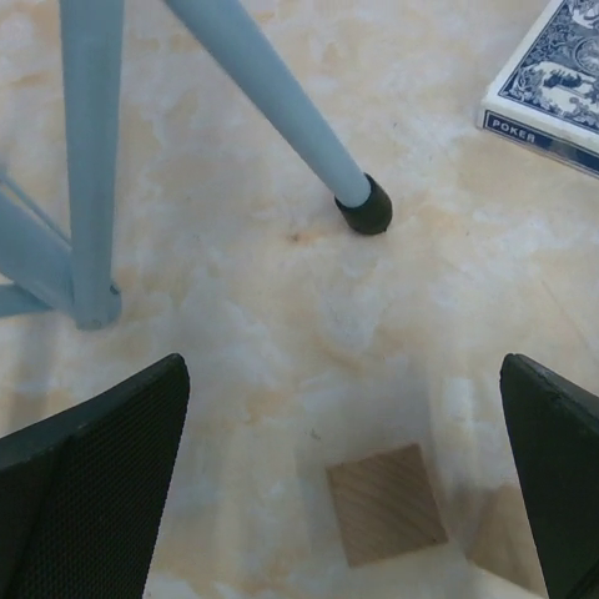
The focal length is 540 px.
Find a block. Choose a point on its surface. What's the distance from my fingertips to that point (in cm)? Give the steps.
Where the fingertips would meet: at (344, 369), depth ≈ 14.9 cm
Block: at (388, 518), depth ≈ 15.4 cm
Ahead = object depth − fingertip depth = 15.4 − 14.9 = 0.5 cm
Right of the fingertips ≈ 1.3 cm
Down from the fingertips ≈ 4.3 cm
Distance = √(ahead² + right² + down²) = √(0.5² + 1.3² + 4.3²) = 4.5 cm
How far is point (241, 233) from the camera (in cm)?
23.2
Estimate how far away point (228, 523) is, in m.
0.186
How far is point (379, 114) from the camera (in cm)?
25.0
